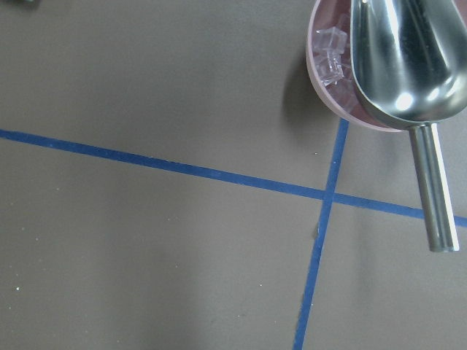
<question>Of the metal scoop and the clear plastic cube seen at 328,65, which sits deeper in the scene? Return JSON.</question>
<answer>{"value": "clear plastic cube"}</answer>
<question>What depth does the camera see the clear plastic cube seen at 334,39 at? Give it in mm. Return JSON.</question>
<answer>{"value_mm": 309}</answer>
